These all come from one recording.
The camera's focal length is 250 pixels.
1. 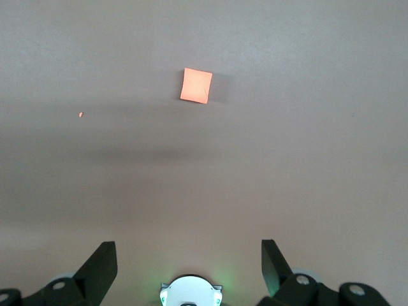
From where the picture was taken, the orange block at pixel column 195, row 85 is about 55 cm away.
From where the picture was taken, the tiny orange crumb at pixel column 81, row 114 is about 60 cm away.
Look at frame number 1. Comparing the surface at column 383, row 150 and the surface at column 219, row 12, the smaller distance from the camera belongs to the surface at column 219, row 12.
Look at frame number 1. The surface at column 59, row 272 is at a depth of 75 cm.
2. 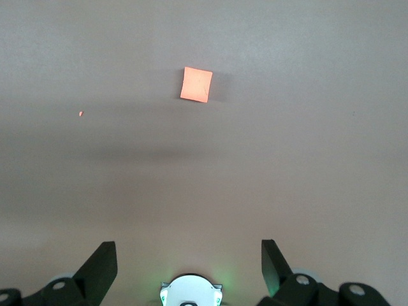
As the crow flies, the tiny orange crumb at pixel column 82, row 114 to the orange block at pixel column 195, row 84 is 29 cm.
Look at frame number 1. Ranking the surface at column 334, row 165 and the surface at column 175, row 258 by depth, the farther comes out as the surface at column 175, row 258.
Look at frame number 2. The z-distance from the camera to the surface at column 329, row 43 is 53 cm.
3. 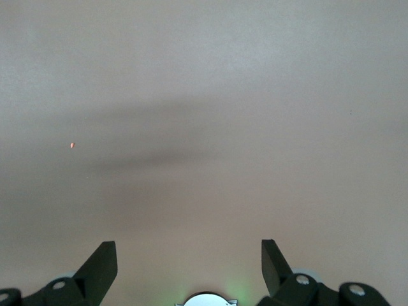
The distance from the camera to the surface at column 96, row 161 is 60 cm.
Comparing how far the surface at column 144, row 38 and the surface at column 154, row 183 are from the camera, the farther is the surface at column 154, row 183.
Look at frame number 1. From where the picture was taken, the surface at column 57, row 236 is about 71 cm away.
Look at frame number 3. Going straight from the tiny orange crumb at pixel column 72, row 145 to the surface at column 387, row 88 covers 74 cm.
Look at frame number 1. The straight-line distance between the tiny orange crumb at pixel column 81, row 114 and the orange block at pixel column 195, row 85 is 29 cm.
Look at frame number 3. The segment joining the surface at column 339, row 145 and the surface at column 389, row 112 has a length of 13 cm.
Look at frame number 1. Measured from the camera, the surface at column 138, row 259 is 73 cm away.
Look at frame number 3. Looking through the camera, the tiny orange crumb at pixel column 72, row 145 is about 58 cm away.
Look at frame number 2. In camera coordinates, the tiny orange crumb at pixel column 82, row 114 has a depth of 60 cm.
